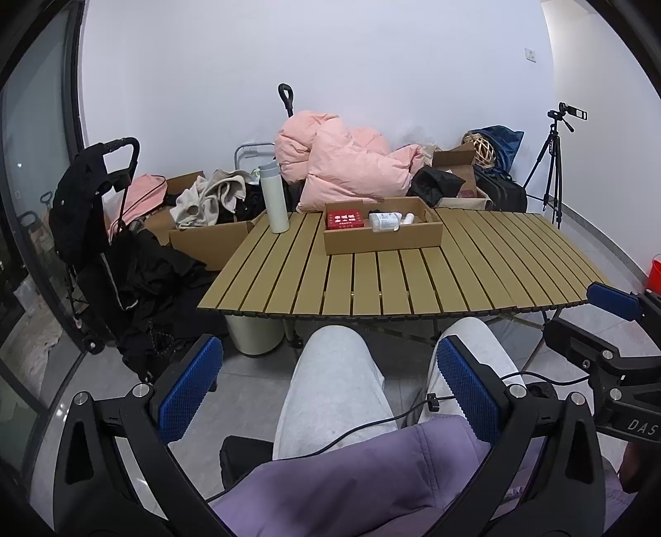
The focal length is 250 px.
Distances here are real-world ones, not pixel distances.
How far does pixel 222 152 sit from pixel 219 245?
0.71 metres

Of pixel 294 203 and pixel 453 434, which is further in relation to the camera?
pixel 294 203

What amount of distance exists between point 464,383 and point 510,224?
874 millimetres

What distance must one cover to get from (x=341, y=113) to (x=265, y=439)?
1.45 m

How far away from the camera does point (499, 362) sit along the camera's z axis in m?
0.30

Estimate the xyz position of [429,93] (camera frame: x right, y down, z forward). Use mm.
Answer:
(528, -886, 1036)

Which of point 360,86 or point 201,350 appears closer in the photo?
point 201,350

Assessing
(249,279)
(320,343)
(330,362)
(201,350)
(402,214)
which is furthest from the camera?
(402,214)

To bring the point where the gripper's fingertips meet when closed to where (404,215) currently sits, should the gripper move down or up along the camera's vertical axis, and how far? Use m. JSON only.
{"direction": "up", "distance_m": 0.189}

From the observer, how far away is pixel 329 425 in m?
0.26

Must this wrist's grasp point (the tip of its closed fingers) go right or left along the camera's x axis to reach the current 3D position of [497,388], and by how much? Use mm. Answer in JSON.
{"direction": "right", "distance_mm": 57}

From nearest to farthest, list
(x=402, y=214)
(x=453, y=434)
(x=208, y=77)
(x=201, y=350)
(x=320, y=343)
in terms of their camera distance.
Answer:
(x=201, y=350) < (x=453, y=434) < (x=320, y=343) < (x=402, y=214) < (x=208, y=77)

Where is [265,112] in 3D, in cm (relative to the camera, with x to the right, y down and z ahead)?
(-33.6, -80.7, 116.4)

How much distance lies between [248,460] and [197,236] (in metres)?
0.86

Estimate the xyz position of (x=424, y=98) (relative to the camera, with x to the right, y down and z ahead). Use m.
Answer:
(0.499, -0.855, 1.055)

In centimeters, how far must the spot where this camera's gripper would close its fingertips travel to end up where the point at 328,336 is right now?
29.9

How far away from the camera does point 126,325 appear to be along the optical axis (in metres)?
0.68

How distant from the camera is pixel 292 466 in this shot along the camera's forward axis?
18.6cm

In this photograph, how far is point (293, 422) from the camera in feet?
0.88

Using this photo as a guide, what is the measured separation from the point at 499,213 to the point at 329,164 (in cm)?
66.0

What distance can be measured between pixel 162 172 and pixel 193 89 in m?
0.59

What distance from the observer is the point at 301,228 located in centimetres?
79.5

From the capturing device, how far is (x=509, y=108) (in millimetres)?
985

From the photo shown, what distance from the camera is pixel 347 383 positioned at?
330 mm

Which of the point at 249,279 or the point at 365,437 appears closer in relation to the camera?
the point at 365,437

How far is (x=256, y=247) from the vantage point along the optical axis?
72.2 cm

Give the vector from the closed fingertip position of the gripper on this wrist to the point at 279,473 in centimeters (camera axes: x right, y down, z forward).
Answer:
(-4.7, 16.9, 4.9)
